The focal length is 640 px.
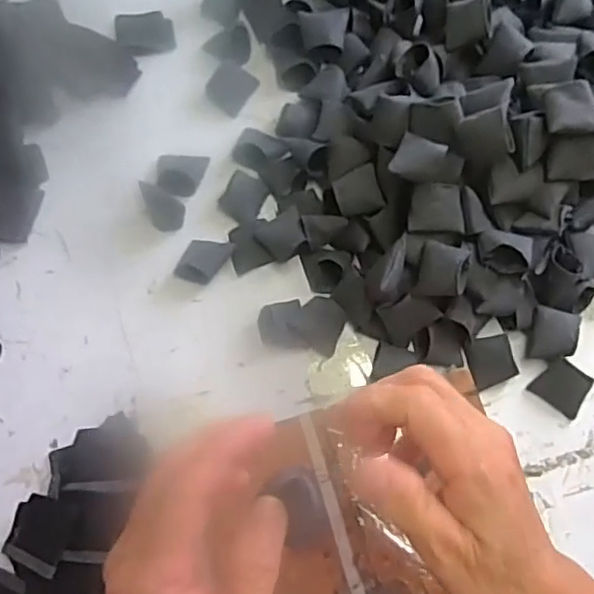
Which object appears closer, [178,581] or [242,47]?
[178,581]

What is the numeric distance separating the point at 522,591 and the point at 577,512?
0.847 feet

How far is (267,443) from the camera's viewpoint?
242 millimetres

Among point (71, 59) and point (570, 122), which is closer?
point (570, 122)

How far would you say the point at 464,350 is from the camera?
0.508 metres

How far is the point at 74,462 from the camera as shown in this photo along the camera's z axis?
0.477 metres

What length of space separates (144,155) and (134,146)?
13 mm

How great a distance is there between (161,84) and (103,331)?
0.243 metres

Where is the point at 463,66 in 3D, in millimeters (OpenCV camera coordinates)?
(140, -190, 553)

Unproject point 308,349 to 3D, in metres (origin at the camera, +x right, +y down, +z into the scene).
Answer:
(0.010, 0.043, 0.513)

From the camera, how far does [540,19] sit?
58.0 centimetres

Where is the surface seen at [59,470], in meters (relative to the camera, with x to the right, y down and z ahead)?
(-0.177, 0.131, 0.476)

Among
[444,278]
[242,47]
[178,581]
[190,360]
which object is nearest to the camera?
[178,581]

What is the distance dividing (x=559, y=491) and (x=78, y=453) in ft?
1.202

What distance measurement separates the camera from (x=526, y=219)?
50.1 centimetres

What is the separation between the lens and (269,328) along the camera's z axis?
51.9 centimetres

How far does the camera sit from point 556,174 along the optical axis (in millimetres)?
492

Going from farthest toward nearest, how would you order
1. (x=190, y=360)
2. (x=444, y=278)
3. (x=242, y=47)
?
(x=242, y=47)
(x=190, y=360)
(x=444, y=278)

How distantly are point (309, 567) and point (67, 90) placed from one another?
0.466 meters

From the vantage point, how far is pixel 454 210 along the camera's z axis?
486mm

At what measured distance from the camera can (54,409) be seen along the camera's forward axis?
0.503m

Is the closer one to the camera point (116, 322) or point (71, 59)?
point (116, 322)

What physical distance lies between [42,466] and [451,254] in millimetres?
345
